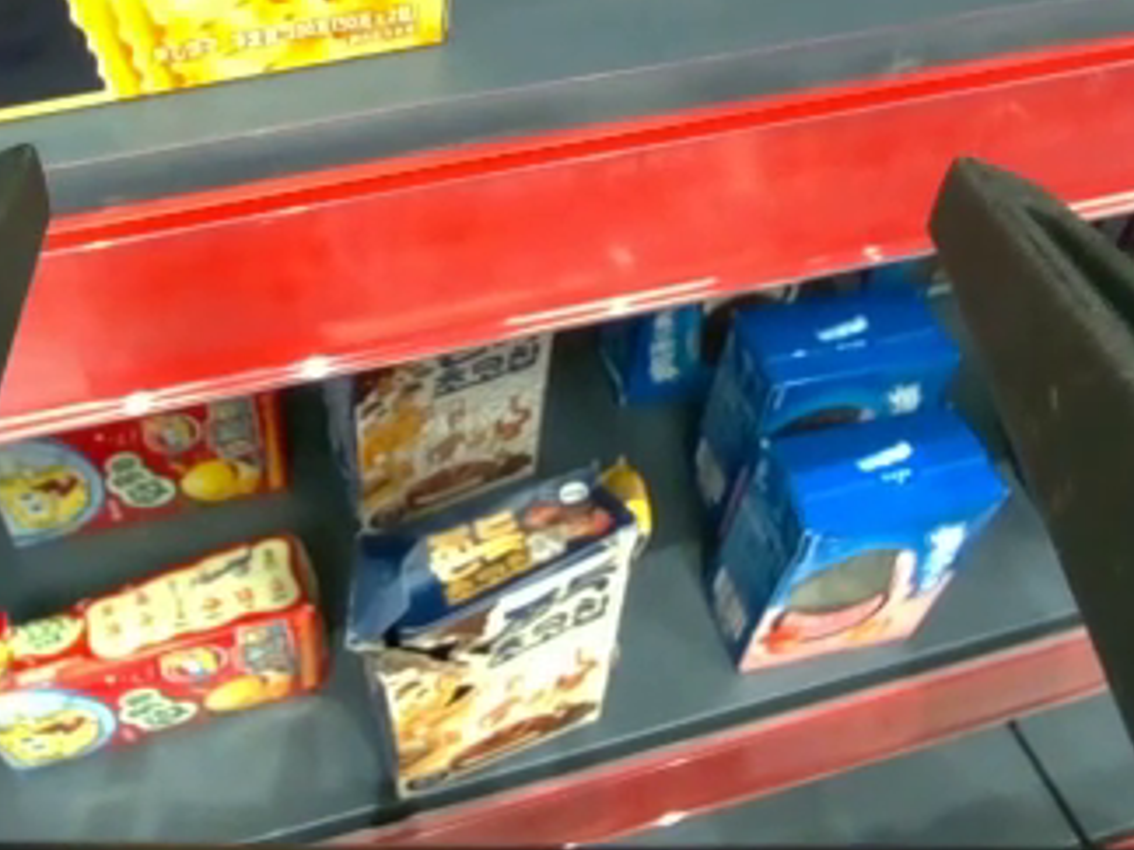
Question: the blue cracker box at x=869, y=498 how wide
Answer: 0.130 meters

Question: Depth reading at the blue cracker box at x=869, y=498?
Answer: 0.489 meters

